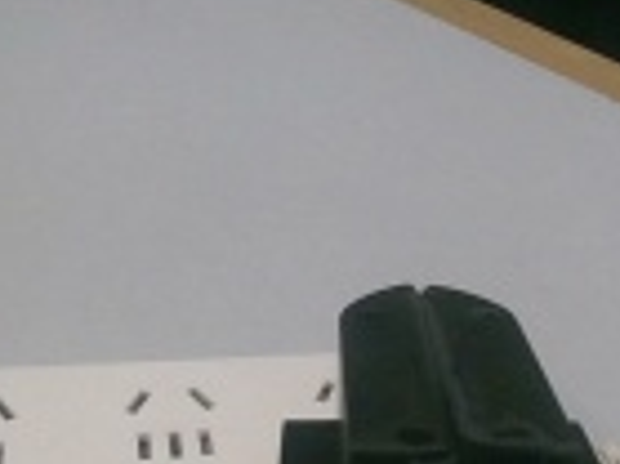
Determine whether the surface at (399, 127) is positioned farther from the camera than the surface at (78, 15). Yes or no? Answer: No.
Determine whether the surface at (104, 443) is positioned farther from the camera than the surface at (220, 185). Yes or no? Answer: No.
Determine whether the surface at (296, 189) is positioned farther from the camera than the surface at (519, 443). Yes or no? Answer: Yes.
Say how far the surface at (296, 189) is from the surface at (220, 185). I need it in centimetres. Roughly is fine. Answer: 3 cm.
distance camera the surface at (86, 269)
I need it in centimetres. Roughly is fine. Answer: 31 cm.
